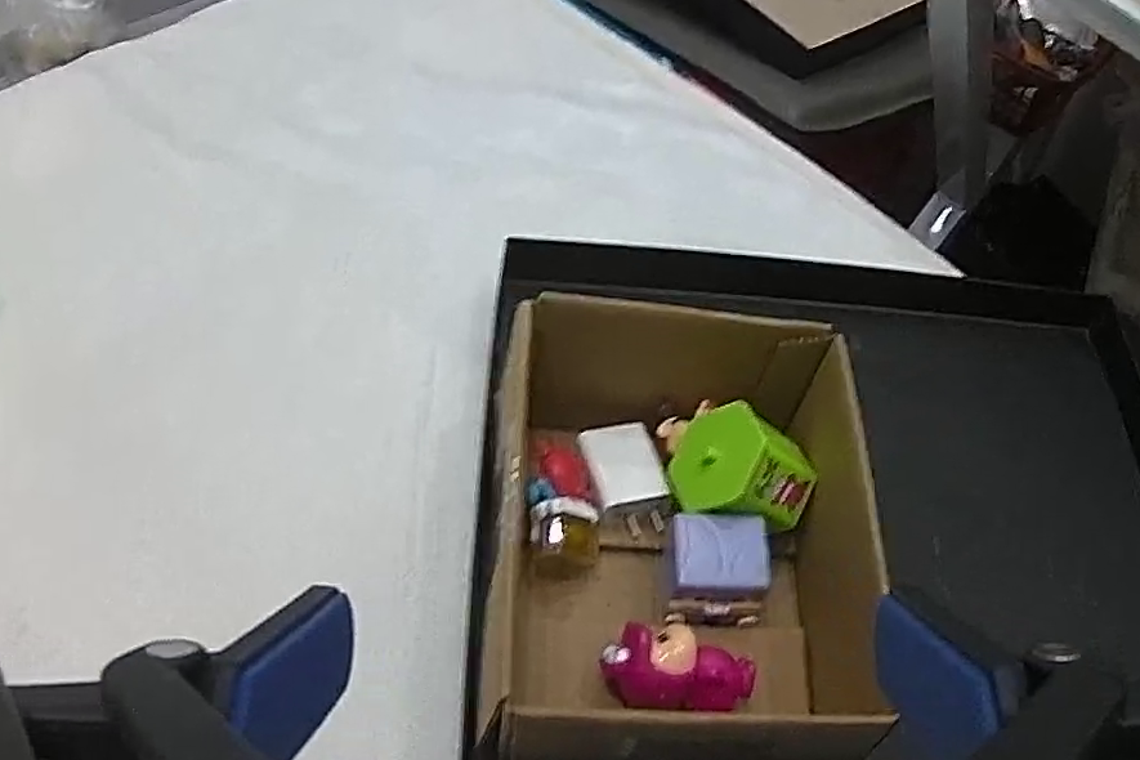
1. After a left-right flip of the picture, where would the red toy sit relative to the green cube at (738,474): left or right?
right
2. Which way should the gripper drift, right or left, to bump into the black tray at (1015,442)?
right
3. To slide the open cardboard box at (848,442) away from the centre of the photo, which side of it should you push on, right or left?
left
